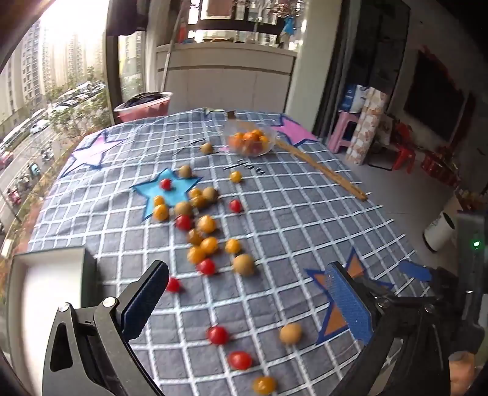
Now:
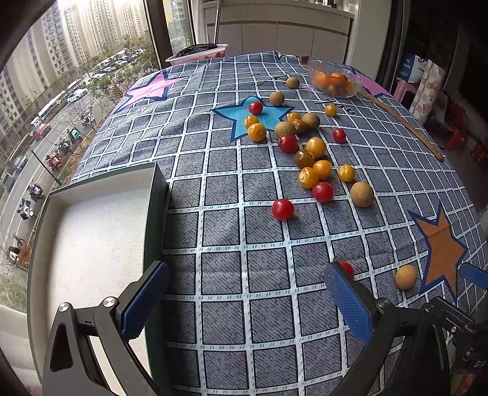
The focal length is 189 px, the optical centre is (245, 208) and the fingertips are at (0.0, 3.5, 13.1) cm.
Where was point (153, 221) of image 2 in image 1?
[86, 292]
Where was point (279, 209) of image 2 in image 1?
[168, 285]
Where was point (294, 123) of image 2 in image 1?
[191, 201]
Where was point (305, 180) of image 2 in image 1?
[191, 258]
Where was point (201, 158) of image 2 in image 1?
[119, 238]
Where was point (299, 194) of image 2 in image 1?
[189, 269]
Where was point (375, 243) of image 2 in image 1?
[258, 306]
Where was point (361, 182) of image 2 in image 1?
[242, 256]
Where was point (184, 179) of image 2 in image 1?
[108, 256]
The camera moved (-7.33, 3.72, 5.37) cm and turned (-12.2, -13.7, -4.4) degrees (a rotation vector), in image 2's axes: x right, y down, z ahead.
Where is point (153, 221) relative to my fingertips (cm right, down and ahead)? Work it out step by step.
Match in image 1: (86, 292)
Lens distortion: too large to triangulate
Estimated depth ~ 14.7 cm
Right of the camera ~ -7.9 cm
Down from the camera ~ 1.1 cm
From the fingertips = (right, down, depth) - fingertips = (-7.9, 1.1, 14.7) - (0.0, 3.5, 13.1) = (-7.9, -2.4, 1.6) cm
Between the fingers? no
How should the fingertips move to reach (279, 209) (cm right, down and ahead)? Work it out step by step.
Match in image 1: (168, 285)
Lens distortion: too large to triangulate
Estimated depth ~ 16.4 cm
Right of the camera = (x - centre x) * depth / focal length = (279 - 245) * 16.4 / 189 = 3.0 cm
Down from the camera = (y - centre y) * depth / focal length = (209 - 208) * 16.4 / 189 = 0.1 cm
From the fingertips = (right, down, depth) - fingertips = (3.0, 0.1, 16.4) - (0.0, 3.5, 13.1) = (3.0, -3.4, 3.3) cm
Between the fingers? no
